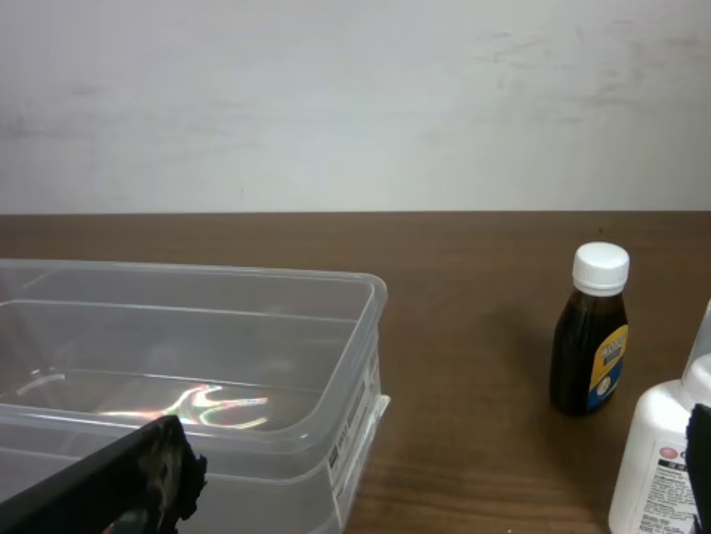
Against the dark bottle at <591, 334>, is the white bottle at <662, 432> farther from or nearer to the camera? Reply farther or closer.
closer
Would a rightward motion of the gripper carry it away from the white bottle at <662, 432>?
no
If we want the gripper farther from the dark bottle at <591, 334>, do we nudge it right or left?
left
To be placed on the white bottle at <662, 432>, does the dark bottle at <591, 334> have to go down or up in the frame?
down
